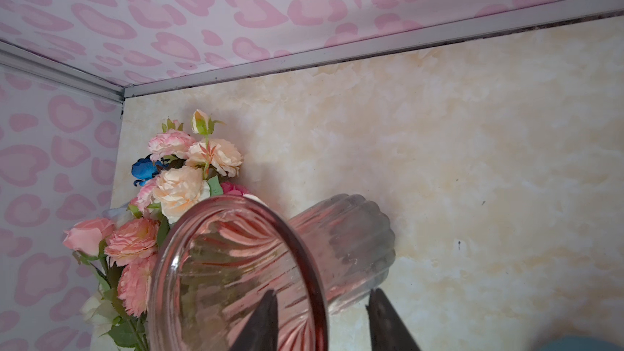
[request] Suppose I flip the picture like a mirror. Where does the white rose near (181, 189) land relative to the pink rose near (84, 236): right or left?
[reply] Left
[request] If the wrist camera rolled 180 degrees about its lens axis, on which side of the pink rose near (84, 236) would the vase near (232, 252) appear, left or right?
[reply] Left
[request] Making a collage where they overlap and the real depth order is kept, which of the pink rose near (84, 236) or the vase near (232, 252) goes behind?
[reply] The pink rose
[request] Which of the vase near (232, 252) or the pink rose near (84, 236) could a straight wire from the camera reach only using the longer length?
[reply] The pink rose
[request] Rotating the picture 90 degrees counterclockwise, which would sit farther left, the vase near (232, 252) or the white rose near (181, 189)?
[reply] The white rose
